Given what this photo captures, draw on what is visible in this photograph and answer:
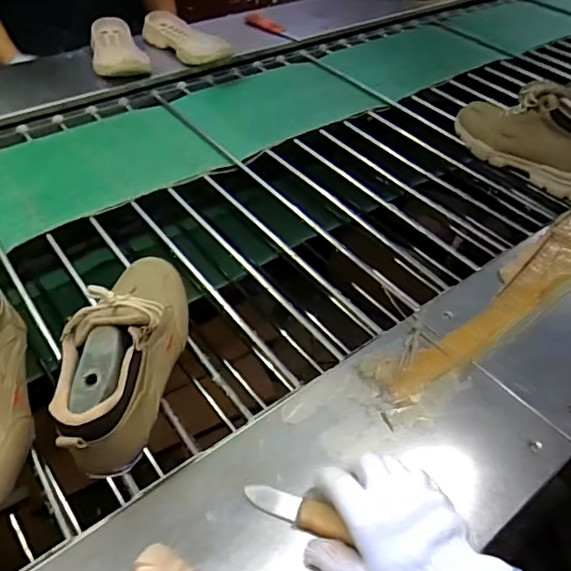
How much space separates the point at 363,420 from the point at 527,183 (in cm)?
61.9

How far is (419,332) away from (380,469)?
0.748 feet

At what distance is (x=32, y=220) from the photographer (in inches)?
32.70

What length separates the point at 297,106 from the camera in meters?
1.12

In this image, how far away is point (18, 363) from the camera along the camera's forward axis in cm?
60.0

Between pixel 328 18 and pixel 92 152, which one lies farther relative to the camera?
pixel 328 18

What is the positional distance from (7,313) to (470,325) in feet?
1.81

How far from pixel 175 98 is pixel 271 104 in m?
0.21

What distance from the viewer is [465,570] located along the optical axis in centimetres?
39.2

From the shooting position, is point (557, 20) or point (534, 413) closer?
point (534, 413)

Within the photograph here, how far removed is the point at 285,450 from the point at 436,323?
0.825 feet

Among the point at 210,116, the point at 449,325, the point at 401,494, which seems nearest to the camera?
the point at 401,494

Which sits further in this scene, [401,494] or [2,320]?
[2,320]

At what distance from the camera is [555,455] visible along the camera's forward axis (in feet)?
1.76

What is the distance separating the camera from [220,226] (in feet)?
4.53

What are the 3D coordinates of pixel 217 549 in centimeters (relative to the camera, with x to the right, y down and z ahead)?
(-6.0, 23.5, 47.3)

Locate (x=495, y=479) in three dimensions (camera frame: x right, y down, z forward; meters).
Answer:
(0.210, 0.194, 0.518)

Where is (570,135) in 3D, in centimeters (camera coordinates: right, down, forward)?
(46.7, -24.5, 84.5)

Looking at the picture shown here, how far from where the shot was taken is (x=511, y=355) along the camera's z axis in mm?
633

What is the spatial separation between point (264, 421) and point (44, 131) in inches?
30.77

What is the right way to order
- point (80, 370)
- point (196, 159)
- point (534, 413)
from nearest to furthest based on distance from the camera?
point (80, 370), point (534, 413), point (196, 159)

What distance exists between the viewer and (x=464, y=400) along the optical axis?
584 millimetres

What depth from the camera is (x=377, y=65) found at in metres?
1.29
